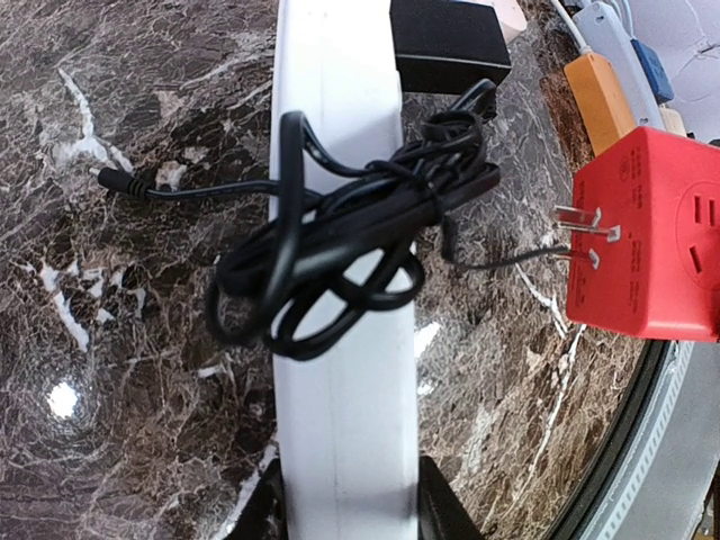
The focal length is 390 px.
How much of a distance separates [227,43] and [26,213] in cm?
12.2

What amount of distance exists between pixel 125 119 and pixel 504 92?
0.233m

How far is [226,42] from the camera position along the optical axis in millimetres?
161

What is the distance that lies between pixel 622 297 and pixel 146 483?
7.28 inches

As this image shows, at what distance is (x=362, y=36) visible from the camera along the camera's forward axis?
0.272 ft

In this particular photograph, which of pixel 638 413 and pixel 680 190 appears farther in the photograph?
pixel 638 413

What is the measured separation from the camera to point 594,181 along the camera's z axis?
0.110 meters

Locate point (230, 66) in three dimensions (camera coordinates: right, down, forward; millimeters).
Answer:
(-57, -97, 161)

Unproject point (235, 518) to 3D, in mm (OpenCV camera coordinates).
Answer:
(-51, 109, 142)

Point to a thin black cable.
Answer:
(338, 248)

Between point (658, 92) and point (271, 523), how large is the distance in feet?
1.387

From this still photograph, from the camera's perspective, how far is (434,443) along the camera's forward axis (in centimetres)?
18.4

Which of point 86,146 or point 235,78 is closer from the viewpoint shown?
point 86,146

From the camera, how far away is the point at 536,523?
0.212m

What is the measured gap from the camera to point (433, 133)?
0.078 meters

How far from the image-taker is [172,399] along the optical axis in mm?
139

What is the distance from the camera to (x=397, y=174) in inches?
2.73

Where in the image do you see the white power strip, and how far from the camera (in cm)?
(338,428), 7.4 cm
